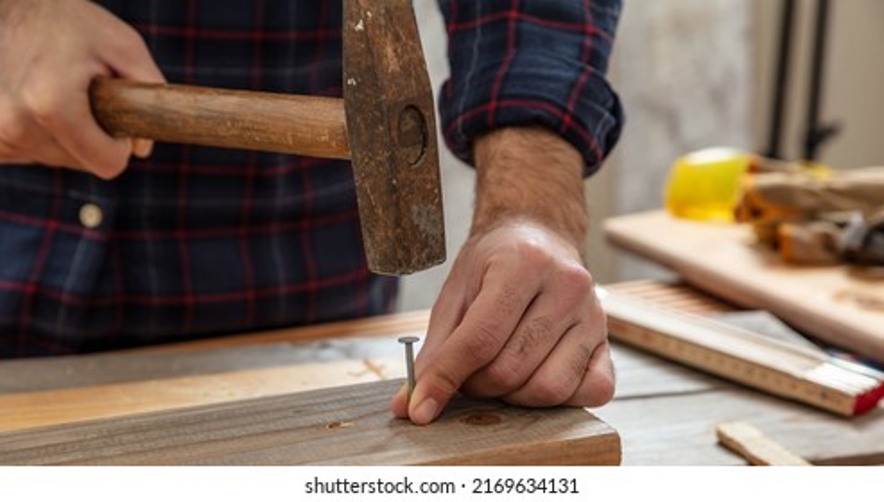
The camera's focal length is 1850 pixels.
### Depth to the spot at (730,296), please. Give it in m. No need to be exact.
1.38 m

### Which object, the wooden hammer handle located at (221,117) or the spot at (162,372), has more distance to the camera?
the spot at (162,372)

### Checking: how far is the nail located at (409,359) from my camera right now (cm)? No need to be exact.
96 cm

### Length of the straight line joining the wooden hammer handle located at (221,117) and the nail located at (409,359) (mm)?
168 mm

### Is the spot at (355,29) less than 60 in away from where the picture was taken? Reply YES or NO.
YES

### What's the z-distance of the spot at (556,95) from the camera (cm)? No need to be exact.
111 cm

